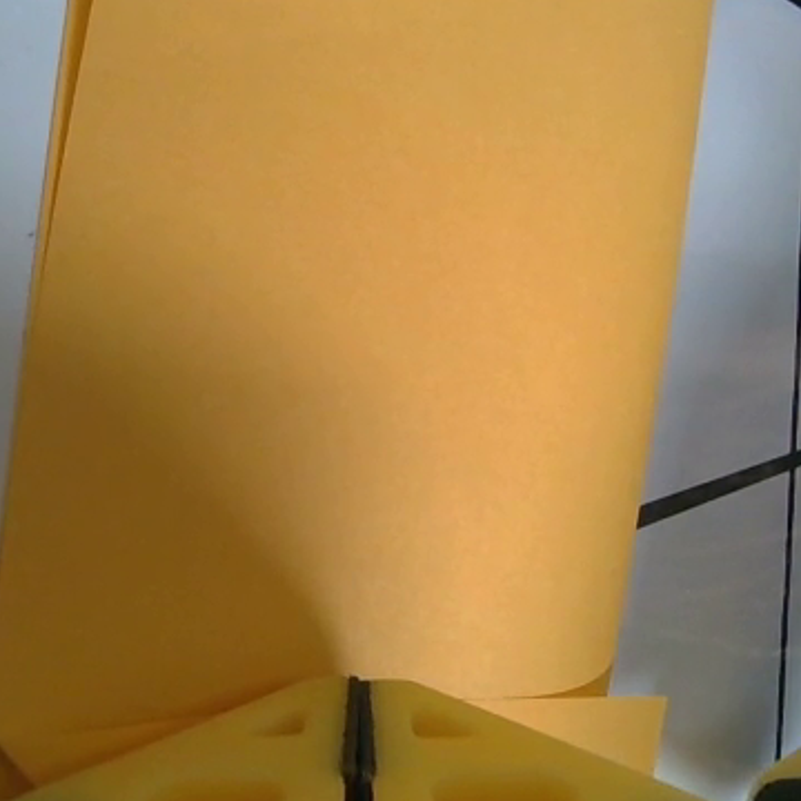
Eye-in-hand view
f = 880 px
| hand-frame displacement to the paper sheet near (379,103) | right by 0.1 inches, up by 2.3 inches and forward by 1.3 inches |
